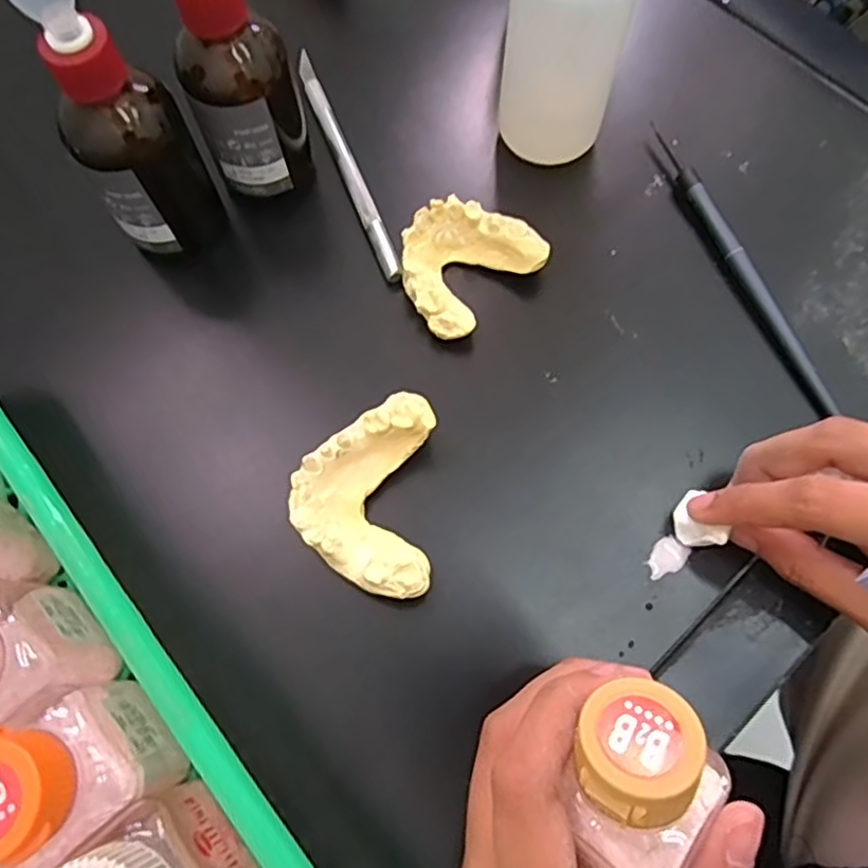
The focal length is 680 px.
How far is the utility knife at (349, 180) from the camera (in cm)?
31.4
